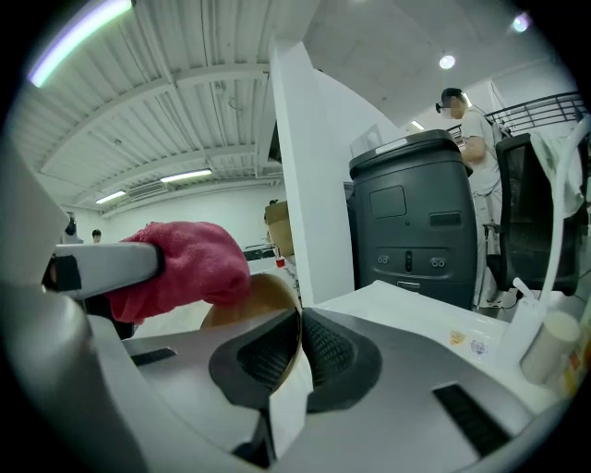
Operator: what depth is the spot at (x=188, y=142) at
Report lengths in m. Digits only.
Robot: 2.011
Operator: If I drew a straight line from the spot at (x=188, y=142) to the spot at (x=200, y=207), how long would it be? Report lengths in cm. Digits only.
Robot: 216.1
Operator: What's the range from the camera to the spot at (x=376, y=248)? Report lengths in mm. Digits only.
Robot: 623
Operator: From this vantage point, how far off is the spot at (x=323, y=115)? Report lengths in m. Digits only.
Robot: 0.612
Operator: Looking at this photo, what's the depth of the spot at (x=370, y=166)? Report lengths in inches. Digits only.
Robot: 22.0
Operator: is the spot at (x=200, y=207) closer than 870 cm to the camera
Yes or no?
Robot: yes
